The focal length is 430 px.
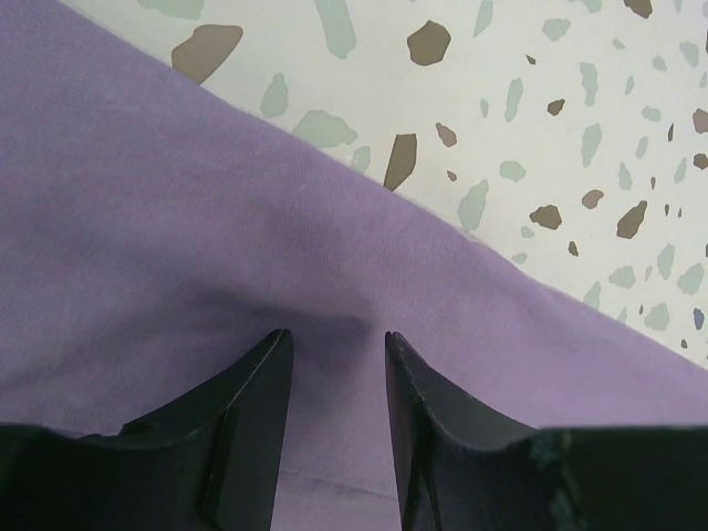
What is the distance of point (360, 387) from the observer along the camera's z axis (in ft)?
0.568

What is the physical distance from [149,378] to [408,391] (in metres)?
0.095

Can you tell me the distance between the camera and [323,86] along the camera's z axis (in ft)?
0.475

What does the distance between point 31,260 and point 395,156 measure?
0.120 m

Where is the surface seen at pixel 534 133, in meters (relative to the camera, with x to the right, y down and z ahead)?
(0.074, -0.058, 0.184)

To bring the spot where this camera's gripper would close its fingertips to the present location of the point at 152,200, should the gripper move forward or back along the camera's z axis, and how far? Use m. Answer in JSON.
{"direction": "back", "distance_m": 0.018}

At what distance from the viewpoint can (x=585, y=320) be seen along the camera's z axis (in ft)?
0.698

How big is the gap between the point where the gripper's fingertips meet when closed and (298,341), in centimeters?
1.9

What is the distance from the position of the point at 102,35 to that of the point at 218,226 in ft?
0.198

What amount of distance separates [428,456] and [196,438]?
0.113ft

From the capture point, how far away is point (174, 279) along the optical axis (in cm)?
13.7

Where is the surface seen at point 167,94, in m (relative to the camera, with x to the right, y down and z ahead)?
(-0.057, -0.052, 0.126)

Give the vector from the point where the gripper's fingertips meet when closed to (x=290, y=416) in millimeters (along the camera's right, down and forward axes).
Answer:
(-19, 32, 16)

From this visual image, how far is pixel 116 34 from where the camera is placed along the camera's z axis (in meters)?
0.120

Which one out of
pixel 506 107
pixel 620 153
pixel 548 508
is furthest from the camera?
pixel 620 153

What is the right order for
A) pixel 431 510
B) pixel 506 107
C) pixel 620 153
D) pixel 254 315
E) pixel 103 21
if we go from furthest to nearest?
pixel 620 153 > pixel 506 107 > pixel 254 315 > pixel 103 21 > pixel 431 510

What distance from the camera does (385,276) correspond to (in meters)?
0.166

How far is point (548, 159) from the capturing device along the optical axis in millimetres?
189

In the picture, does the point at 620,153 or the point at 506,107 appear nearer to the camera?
the point at 506,107

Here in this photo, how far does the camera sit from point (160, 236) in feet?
0.435

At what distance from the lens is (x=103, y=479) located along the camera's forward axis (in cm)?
4.3

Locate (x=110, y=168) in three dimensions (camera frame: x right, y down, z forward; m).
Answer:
(-0.073, -0.029, 0.125)

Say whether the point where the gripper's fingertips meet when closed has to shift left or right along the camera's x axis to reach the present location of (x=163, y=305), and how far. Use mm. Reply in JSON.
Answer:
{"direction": "left", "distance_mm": 55}

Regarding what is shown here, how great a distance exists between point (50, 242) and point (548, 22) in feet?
0.656

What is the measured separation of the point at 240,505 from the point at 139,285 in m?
0.081

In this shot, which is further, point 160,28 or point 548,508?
point 160,28
